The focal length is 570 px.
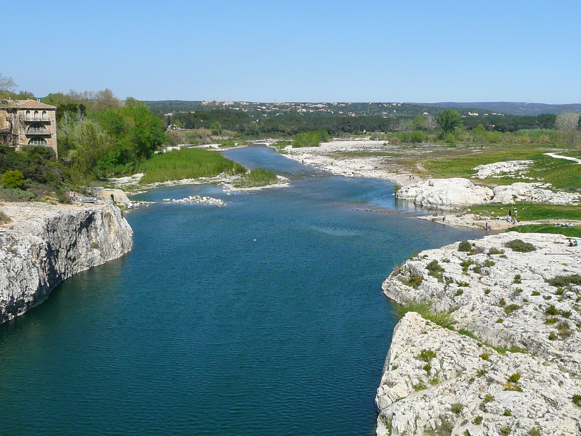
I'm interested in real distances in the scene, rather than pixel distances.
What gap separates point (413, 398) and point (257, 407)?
874 cm

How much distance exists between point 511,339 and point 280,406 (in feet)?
49.4

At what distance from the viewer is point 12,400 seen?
34464 mm

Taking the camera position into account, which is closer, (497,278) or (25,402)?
(25,402)

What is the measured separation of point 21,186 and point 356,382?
48.2 metres

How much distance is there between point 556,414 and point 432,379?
722 cm

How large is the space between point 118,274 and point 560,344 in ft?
138

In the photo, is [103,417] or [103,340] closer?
[103,417]

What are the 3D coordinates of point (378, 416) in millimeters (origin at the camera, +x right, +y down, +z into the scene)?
(4782, 10652, 30550)

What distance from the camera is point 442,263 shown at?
49.6m

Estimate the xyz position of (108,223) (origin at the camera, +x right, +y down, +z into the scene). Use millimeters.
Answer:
(-19971, 610, 65645)

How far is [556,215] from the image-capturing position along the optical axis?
249 ft

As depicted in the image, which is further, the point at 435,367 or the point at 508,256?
the point at 508,256

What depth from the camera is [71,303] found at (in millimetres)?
51072

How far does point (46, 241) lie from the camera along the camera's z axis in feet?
174

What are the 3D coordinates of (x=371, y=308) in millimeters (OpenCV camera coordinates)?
(6784, 7441, 46857)

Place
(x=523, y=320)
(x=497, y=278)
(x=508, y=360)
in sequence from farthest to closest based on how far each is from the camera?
(x=497, y=278), (x=523, y=320), (x=508, y=360)

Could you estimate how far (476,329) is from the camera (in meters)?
38.1

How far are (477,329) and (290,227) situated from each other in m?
44.2

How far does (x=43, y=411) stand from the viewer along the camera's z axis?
33.1m

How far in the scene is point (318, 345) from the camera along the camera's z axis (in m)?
39.8

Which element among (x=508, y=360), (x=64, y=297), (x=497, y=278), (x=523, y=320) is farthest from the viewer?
(x=64, y=297)

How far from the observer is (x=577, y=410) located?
85.8 feet
